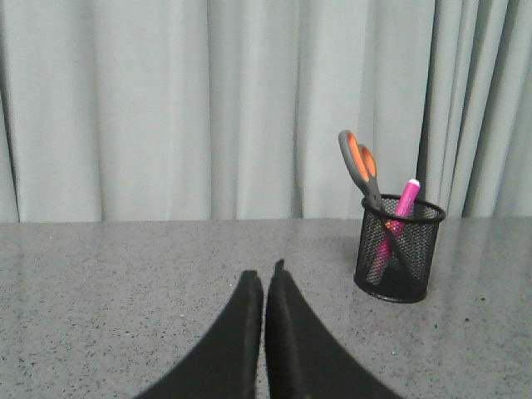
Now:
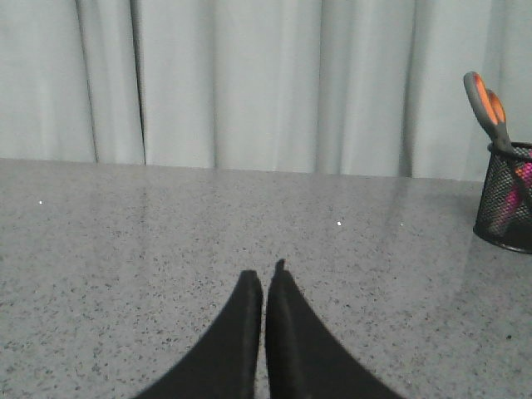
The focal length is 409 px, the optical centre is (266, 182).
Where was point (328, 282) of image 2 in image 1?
hidden
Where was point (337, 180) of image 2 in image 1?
[232, 228]
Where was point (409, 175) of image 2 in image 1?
[301, 216]
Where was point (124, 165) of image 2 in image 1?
out of view
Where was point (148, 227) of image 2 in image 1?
[15, 314]
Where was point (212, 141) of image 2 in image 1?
[97, 192]
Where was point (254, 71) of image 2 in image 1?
[142, 119]
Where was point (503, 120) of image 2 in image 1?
[374, 175]
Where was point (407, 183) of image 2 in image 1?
[298, 225]
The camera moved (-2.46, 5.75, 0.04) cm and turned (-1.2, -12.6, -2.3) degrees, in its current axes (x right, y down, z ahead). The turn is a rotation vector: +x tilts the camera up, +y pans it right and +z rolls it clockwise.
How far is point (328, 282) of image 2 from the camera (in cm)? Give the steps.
In image 1: hidden, so can't triangulate
Depth ≈ 33.3 cm
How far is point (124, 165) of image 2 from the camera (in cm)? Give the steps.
In image 1: out of view, so can't triangulate
Depth ≈ 62.1 cm
